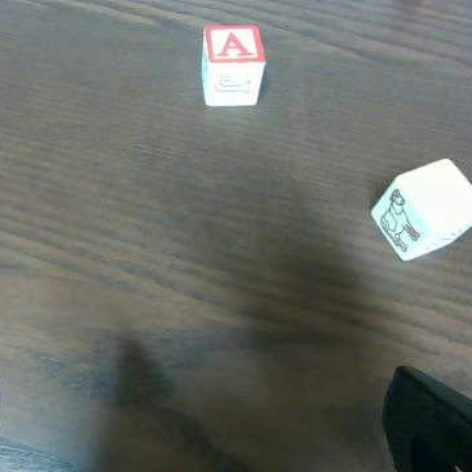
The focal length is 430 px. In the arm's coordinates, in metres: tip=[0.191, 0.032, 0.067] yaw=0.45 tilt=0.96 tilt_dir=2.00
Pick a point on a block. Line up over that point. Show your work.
Block: at (429, 207)
Going straight down, the gripper lands at: (178, 423)
Gap right in the image ≈ 0.103 m
Gap up in the image ≈ 0.080 m
Image right, in the arm's axes = (cos(yaw), sin(yaw)) = (cos(0.45), sin(0.45)) = (0.900, 0.435)
Image up, in the arm's axes = (-sin(yaw), cos(yaw)) = (-0.435, 0.900)
Move = gap right × image right + gap up × image up = 0.103 × (0.900, 0.435) + 0.080 × (-0.435, 0.900) = (0.058, 0.117) m
New position = tip + move = (0.191, 0.032) + (0.058, 0.117) = (0.249, 0.149) m
Distance to move = √(0.058² + 0.117²) = 0.131 m
Lined up before moving (within 0.02 m)? 0.131 ≥ 0.02, so no
